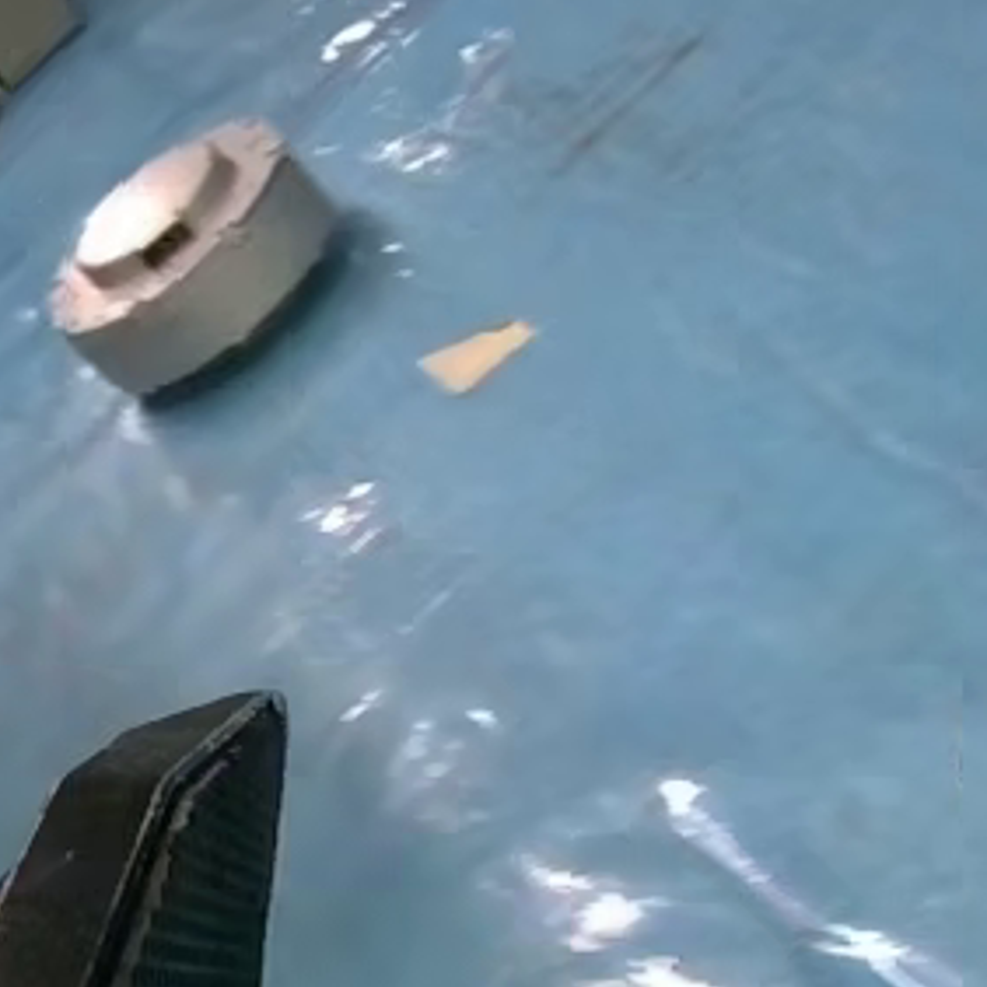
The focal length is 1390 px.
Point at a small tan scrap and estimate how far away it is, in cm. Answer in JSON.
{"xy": [470, 358], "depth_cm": 33.5}
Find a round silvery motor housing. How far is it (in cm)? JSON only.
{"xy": [190, 257], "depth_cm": 37.1}
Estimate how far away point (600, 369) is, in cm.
30.7
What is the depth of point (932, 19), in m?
0.32
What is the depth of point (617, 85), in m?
0.38
